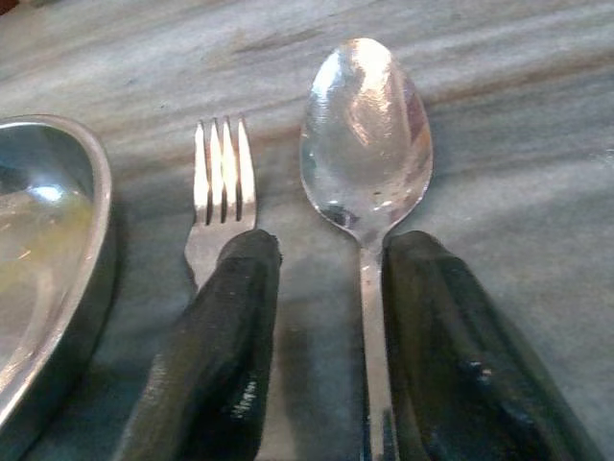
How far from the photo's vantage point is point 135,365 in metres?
0.111

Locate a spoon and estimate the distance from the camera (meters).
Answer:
(366, 134), 0.120 meters

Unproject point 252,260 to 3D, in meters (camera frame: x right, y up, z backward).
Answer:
(-0.011, -0.008, -0.081)

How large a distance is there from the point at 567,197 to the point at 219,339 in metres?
0.098

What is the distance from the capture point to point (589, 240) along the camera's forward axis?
0.096 m

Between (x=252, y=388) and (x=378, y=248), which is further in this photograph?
(x=378, y=248)

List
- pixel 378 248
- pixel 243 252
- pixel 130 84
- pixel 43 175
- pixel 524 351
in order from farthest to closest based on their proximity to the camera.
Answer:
pixel 130 84 → pixel 43 175 → pixel 378 248 → pixel 243 252 → pixel 524 351

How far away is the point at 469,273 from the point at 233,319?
45mm

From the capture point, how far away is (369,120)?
12.0 centimetres

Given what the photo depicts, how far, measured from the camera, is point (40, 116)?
135mm

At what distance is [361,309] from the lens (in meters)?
0.101

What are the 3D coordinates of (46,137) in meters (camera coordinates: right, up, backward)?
(-0.092, 0.030, -0.136)

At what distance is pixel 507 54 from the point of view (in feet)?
0.463

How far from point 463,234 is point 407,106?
0.045 m

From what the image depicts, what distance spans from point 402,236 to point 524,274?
32 mm

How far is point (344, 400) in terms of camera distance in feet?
0.292

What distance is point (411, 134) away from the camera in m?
0.121

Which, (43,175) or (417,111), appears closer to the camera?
(417,111)
